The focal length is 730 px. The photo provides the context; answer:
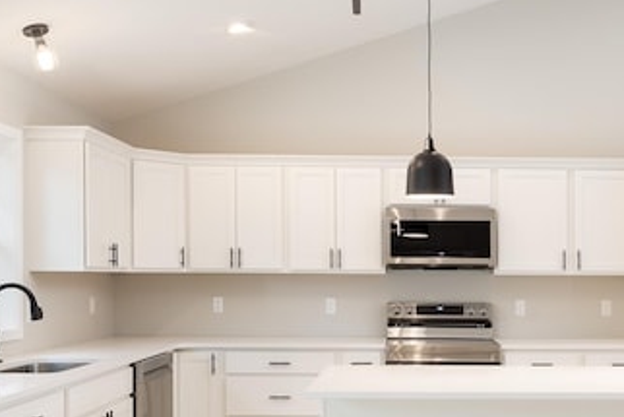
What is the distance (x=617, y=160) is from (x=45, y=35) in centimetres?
363

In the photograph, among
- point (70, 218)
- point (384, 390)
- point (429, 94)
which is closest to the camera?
point (384, 390)

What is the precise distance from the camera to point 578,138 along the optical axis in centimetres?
537

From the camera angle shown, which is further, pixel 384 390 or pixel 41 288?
pixel 41 288

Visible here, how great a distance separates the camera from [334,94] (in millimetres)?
5489

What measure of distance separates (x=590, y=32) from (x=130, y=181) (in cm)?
349

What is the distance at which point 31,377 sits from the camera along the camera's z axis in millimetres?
3174

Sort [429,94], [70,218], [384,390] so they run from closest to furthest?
1. [384,390]
2. [70,218]
3. [429,94]

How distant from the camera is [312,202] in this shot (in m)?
5.04

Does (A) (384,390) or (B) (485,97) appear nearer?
(A) (384,390)

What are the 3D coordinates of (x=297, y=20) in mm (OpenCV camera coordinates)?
(-84, -1171, 4715)

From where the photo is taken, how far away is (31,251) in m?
4.24

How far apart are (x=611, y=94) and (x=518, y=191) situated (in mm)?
1162

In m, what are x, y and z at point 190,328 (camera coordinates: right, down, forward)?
(-0.90, 0.90, 5.43)

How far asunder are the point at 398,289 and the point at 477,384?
2421 millimetres

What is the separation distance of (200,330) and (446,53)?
2.76 meters

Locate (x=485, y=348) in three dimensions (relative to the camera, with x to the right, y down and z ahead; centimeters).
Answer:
(115, 92, 470)

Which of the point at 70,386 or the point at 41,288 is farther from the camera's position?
the point at 41,288

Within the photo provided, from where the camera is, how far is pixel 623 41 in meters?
5.42

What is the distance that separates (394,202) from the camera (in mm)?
4988

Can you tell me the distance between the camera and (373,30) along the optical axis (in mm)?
5328

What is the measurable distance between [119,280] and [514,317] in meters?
2.96

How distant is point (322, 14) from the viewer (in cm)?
474
